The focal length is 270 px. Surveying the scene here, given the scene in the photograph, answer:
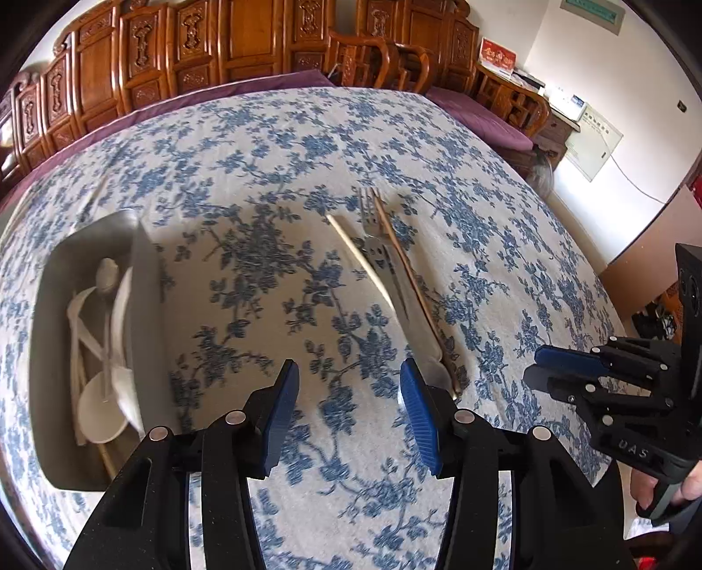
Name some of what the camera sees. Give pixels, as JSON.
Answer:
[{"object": "low cabinet", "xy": [571, 126]}, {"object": "grey metal tray", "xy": [48, 316]}]

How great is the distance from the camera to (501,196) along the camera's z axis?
0.332 metres

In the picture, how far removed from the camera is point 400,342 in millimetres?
197

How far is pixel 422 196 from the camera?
29.1 cm

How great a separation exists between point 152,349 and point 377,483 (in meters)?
0.171

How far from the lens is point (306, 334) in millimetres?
190

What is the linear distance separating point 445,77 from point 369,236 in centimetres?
140.4

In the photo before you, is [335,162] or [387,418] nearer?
[387,418]

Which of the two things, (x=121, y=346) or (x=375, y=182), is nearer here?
(x=121, y=346)

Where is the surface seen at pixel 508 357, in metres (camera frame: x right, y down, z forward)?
(0.139, 0.051, 0.204)

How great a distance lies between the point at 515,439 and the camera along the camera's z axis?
0.220ft

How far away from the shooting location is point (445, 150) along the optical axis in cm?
36.9

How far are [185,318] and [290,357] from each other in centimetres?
8.9

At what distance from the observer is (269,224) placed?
23.6 centimetres

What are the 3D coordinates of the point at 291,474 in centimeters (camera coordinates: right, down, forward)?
(-3.7, 11.0, 14.1)

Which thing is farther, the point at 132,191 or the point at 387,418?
the point at 132,191

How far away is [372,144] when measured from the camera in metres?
0.339

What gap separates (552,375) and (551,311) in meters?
0.150
